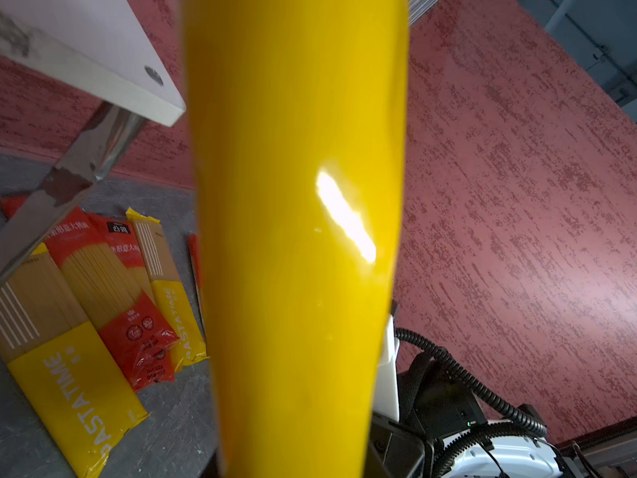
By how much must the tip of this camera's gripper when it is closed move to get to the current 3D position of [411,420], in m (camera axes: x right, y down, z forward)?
(0.092, 0.103, 0.159)

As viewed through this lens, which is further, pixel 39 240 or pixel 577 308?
pixel 577 308

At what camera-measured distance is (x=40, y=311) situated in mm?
299

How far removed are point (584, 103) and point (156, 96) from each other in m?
0.872

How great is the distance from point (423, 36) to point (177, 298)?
85.1cm

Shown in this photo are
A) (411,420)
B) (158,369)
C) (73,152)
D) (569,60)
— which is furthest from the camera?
(569,60)

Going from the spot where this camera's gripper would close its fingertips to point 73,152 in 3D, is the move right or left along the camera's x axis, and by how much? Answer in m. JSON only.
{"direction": "left", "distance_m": 0.159}

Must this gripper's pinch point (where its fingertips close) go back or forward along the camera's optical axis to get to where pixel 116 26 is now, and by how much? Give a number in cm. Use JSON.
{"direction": "forward", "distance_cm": 5.0}

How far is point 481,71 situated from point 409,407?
76.5 centimetres

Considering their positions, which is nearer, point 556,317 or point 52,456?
point 52,456

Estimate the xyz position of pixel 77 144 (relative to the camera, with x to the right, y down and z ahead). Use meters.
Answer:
(-0.165, -0.060, 0.167)

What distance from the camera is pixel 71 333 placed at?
0.313 metres

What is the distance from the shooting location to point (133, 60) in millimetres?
142

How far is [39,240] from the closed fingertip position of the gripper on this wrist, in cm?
22.6

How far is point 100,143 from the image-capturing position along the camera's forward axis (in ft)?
0.535

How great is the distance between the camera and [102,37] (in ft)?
0.411

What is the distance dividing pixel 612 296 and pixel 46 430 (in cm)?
101.0

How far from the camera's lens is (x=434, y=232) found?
0.737 m

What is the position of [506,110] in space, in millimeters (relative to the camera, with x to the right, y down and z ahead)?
(448, -288, 693)

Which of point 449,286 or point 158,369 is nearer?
point 158,369

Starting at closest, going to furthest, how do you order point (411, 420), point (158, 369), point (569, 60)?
1. point (411, 420)
2. point (158, 369)
3. point (569, 60)

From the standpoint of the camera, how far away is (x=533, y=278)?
68.4 centimetres

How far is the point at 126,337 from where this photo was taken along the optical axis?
35.3 cm

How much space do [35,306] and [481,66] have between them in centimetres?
97.4

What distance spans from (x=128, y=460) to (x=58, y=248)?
28.3 cm

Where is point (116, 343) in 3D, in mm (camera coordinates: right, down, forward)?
(-280, 136, 346)

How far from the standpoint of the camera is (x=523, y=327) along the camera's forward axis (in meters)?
0.690
